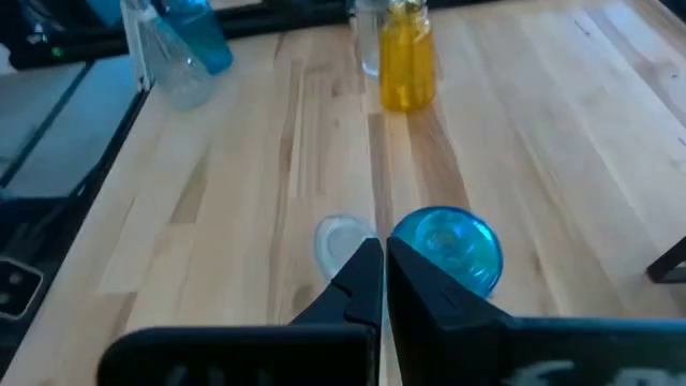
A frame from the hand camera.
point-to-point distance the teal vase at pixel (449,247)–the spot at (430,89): 250 mm
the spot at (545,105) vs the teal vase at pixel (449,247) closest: The teal vase at pixel (449,247)
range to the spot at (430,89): 401 mm
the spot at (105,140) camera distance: 452 mm
